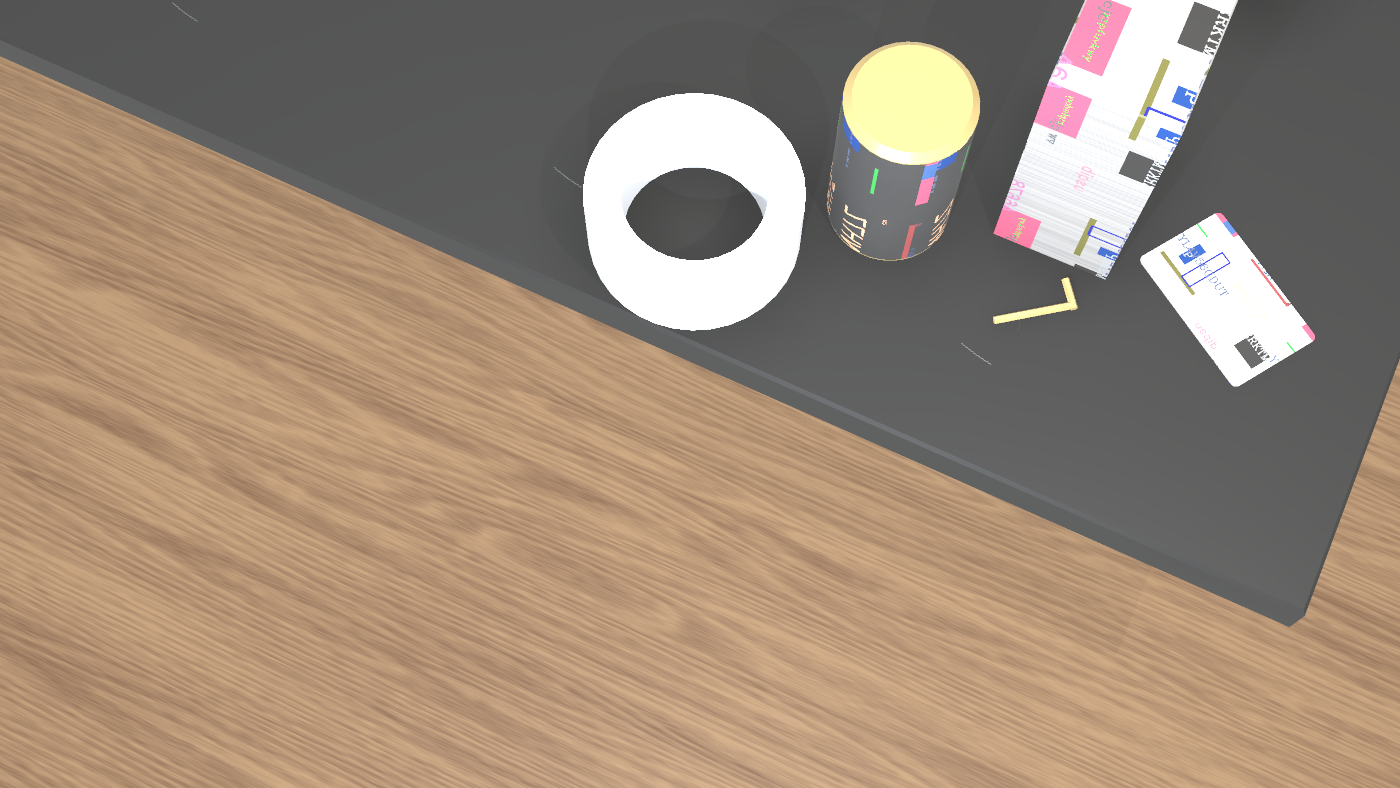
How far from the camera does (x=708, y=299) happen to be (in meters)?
0.95

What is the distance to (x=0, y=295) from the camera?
177.1 centimetres

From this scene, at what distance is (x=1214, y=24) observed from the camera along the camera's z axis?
0.86 metres

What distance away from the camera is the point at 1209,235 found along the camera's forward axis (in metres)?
1.00

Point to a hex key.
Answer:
[1042,310]

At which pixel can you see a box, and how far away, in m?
(1110, 125), 0.858 m

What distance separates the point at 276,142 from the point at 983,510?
2.865 ft

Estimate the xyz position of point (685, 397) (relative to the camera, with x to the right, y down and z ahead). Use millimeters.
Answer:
(-13, 3, 1739)

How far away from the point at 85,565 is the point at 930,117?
107.1 centimetres

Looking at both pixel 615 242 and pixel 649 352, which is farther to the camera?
pixel 649 352

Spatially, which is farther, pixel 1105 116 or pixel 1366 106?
pixel 1366 106

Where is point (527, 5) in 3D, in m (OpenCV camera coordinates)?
(-0.097, -0.218, 1.051)

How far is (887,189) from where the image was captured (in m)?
0.92

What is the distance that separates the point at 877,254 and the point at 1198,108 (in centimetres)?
20.3

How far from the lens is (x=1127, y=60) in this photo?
2.787ft

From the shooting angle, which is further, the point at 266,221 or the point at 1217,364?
the point at 266,221

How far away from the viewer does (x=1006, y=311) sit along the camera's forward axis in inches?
38.97

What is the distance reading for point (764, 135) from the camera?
97.0 centimetres

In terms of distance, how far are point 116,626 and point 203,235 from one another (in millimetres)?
382
